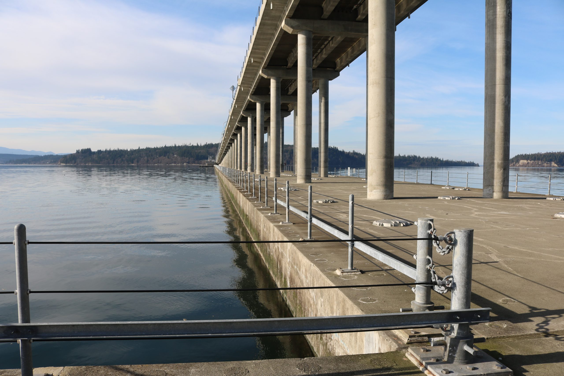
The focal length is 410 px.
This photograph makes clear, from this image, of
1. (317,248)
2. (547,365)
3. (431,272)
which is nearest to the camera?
(547,365)

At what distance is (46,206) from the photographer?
28.3 meters

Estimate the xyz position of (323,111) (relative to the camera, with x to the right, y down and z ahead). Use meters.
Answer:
(3.96, -7.32, 38.84)

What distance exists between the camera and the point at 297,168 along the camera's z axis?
29516mm

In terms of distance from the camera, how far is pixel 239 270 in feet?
39.3

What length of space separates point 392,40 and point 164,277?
39.1 feet

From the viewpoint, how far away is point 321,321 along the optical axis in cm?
300

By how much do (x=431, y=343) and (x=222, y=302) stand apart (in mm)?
6463

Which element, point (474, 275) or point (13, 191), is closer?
point (474, 275)

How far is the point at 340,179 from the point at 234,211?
11907 millimetres

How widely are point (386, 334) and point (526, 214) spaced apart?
1009cm

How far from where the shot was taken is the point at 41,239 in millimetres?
16547

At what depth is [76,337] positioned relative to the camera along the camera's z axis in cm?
299

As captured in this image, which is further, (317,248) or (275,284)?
(275,284)

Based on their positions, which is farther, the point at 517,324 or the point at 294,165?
the point at 294,165

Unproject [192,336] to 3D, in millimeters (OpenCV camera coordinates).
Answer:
(-647, 1077, 2955)

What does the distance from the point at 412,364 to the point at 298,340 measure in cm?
374

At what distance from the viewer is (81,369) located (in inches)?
125

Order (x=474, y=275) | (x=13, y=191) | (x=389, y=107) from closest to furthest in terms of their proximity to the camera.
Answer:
(x=474, y=275) → (x=389, y=107) → (x=13, y=191)

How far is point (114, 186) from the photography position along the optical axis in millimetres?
48344

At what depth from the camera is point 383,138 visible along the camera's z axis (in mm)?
15664

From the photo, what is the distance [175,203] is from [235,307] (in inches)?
869

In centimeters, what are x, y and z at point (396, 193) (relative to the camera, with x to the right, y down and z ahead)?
(523, 27, 1862)
